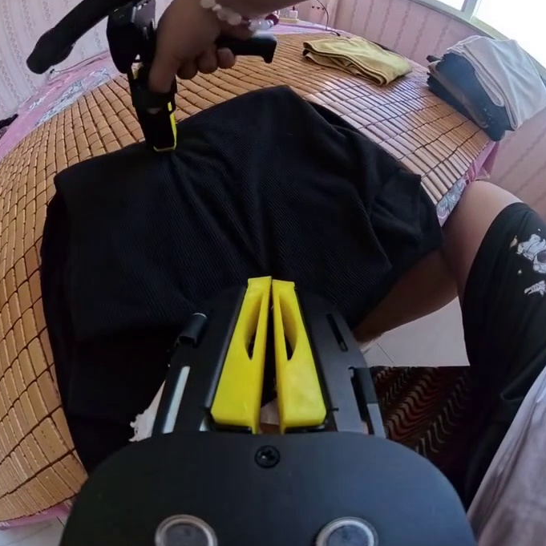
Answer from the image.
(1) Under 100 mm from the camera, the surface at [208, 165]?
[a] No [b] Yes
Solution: a
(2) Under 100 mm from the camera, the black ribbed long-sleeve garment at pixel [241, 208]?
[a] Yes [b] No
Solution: b
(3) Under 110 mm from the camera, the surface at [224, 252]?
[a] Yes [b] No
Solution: b
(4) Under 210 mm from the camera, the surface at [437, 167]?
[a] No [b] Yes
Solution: a
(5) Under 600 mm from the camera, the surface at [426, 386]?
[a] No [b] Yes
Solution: b
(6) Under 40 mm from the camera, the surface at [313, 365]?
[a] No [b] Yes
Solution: a
